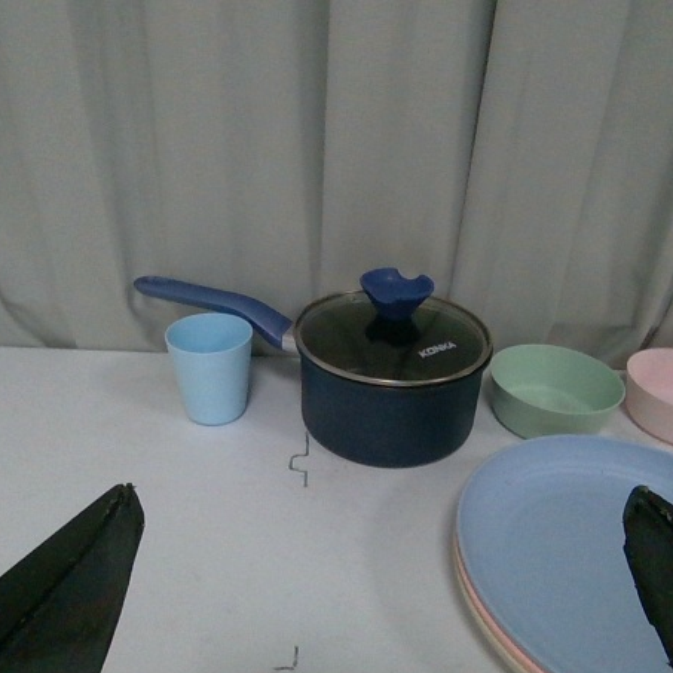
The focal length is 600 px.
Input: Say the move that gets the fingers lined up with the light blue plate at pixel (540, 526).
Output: 15.4cm to the right, 24.6cm down.
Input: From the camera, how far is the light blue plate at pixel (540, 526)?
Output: About 42.9cm.
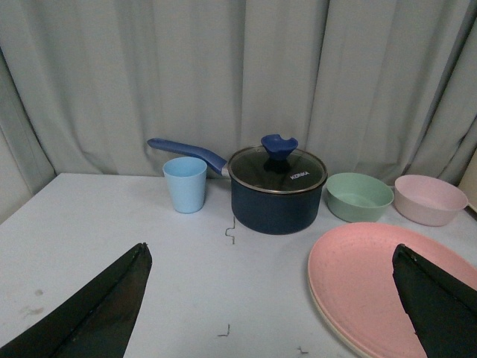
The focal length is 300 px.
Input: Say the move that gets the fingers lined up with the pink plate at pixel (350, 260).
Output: 15.6cm to the right, 24.6cm down.
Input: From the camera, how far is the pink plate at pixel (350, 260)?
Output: About 43.5cm.
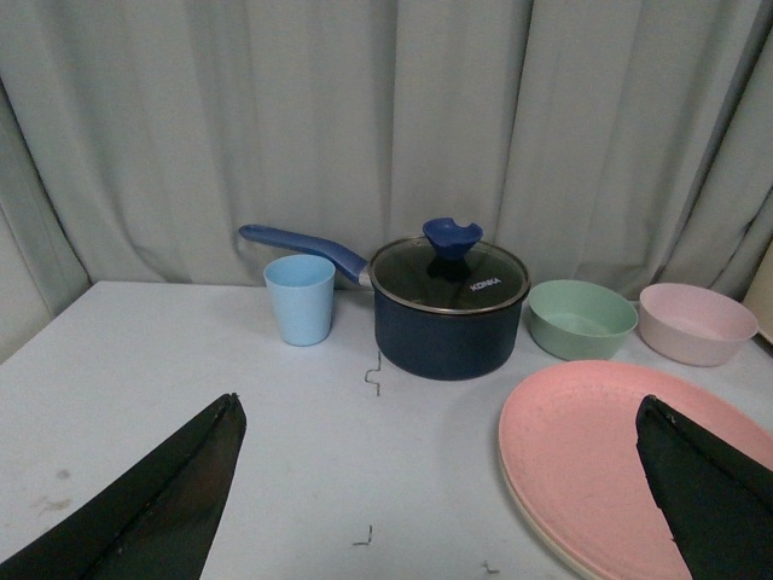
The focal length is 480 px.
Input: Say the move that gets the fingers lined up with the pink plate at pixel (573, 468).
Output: 14.5cm to the right, 24.9cm down.
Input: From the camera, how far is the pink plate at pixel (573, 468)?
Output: About 39.3cm.
